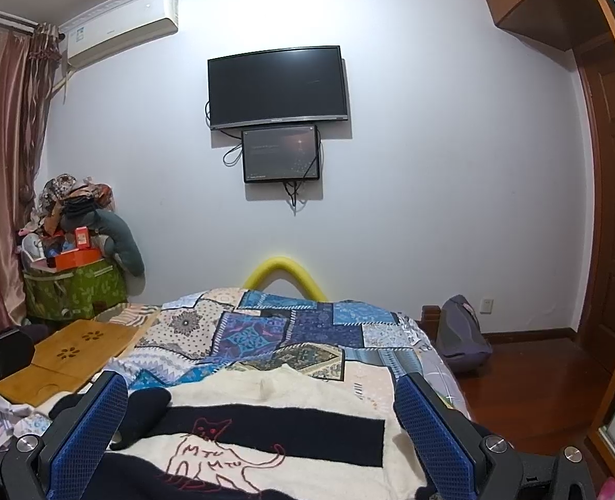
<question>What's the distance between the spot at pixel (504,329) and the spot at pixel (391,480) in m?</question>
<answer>1.93</answer>
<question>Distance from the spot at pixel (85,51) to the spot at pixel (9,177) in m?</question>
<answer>1.01</answer>
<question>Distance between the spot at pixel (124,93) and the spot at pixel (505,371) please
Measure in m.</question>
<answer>2.88</answer>
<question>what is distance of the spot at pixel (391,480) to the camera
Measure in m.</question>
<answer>0.32</answer>
